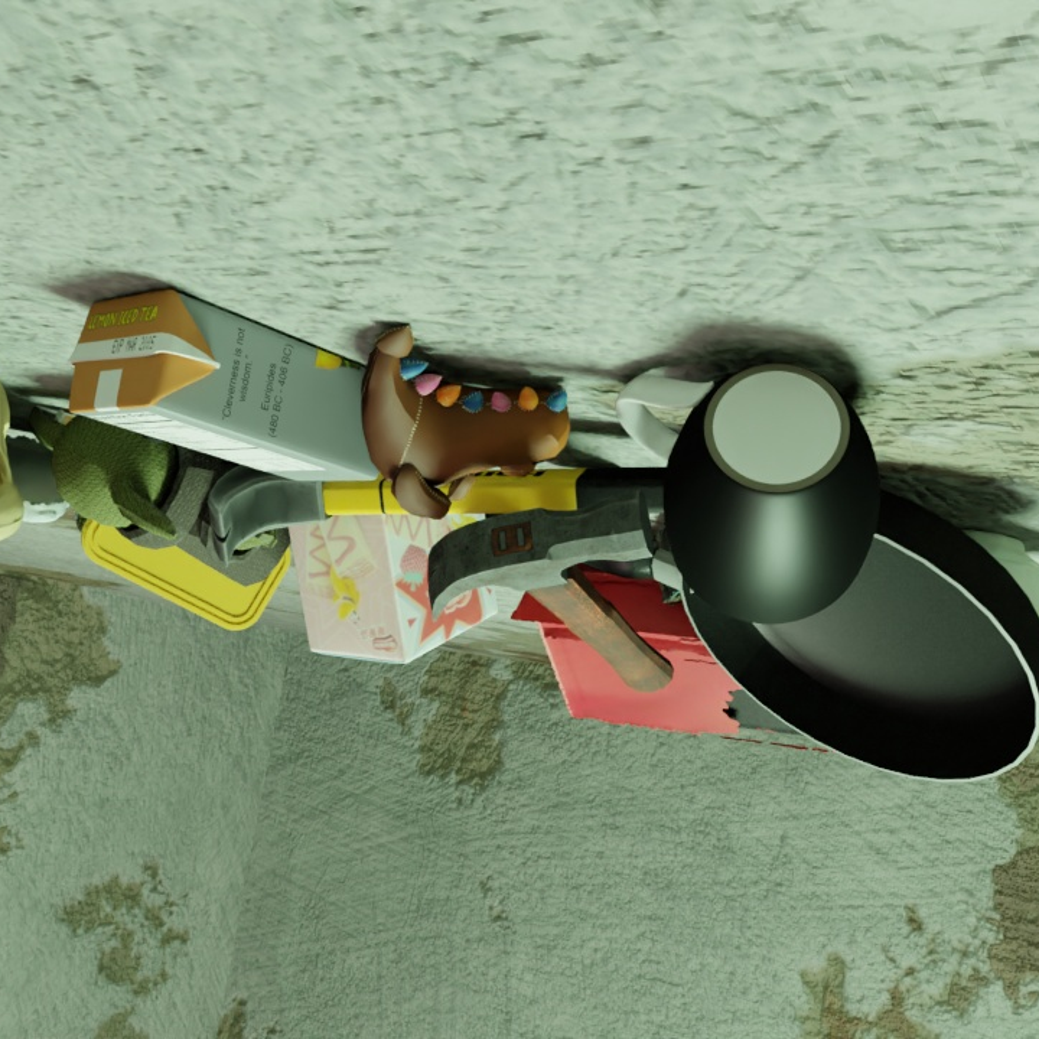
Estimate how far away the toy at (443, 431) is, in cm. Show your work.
Opposite edges: (369, 353), (563, 450)
Real size ~ 9.2 cm
Size in pixels = sqrt((563 - 369)**2 + (450 - 353)**2) = 217 px
Focal length ~ 1320 px
Depth = focal length * real size / size in pixels = 1320 * 9.2 / 217 = 56.0 cm
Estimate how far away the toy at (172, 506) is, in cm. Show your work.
Opposite edges: (36, 438), (288, 535)
Real size ~ 15.9 cm
Size in pixels = sqrt((288 - 36)**2 + (535 - 438)**2) = 270 px
Depth = focal length * real size / size in pixels = 1320 * 15.9 / 270 = 77.7 cm
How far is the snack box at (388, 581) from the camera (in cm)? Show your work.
Opposite edges: (298, 588), (492, 589)
Real size ~ 11.6 cm
Size in pixels = sqrt((492 - 298)**2 + (589 - 588)**2) = 194 px
Depth = focal length * real size / size in pixels = 1320 * 11.6 / 194 = 78.9 cm
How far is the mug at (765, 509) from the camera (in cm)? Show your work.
Opposite edges: (621, 424), (863, 424)
Real size ~ 9.4 cm
Size in pixels = 863 - 621 = 242 px
Depth = focal length * real size / size in pixels = 1320 * 9.4 / 242 = 51.3 cm
